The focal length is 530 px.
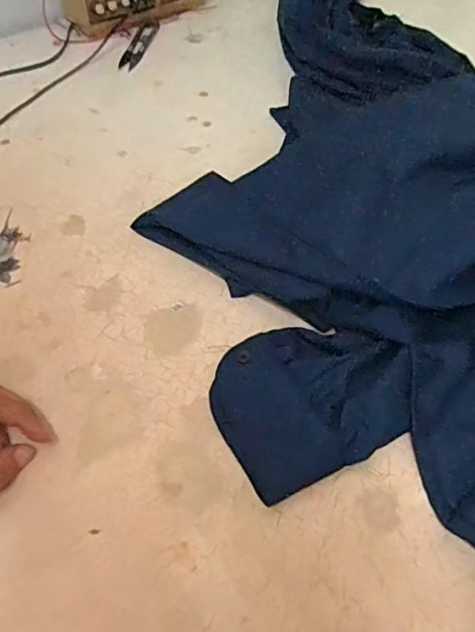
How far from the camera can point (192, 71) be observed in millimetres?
625

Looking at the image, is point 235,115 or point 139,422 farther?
point 235,115

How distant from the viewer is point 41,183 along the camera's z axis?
50.4 cm

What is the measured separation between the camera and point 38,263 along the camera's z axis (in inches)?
17.64

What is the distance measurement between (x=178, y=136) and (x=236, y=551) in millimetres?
404

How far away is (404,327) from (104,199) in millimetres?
292

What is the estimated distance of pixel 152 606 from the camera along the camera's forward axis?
297 millimetres

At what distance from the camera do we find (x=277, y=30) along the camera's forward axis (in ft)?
2.211

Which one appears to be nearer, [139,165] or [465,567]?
[465,567]

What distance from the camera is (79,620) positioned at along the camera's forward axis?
0.964 feet

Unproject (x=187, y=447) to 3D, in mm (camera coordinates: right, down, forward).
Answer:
(-33, 86, 351)

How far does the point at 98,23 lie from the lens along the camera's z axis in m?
0.663

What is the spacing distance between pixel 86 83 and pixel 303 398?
45.3 centimetres

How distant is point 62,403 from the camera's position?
372 millimetres

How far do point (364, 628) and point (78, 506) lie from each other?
0.178 meters

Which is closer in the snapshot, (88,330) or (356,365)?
(356,365)

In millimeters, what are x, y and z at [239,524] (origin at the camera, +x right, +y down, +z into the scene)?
(1, 125, 321)

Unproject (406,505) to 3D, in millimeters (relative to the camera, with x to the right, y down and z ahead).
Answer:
(104, 116, 328)

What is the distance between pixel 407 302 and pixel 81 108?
0.407m

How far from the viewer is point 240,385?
0.371 metres

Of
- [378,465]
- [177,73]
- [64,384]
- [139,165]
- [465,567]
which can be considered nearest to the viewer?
[465,567]

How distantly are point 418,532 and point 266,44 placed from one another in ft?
1.882

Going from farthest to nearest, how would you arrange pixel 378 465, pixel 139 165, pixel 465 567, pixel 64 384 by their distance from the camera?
pixel 139 165, pixel 64 384, pixel 378 465, pixel 465 567
